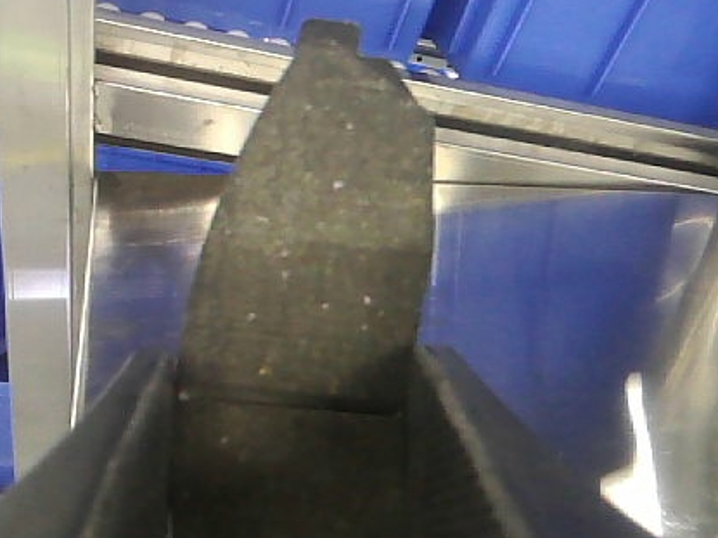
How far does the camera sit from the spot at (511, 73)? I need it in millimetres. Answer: Approximately 738 millimetres.
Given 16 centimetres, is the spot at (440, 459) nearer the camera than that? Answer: Yes.
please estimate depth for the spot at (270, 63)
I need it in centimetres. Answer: Approximately 62.7 centimetres.
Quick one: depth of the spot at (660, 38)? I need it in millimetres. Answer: Approximately 749 millimetres.
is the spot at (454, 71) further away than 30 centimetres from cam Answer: Yes.
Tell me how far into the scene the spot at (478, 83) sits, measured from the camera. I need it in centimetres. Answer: Approximately 70.1 centimetres.
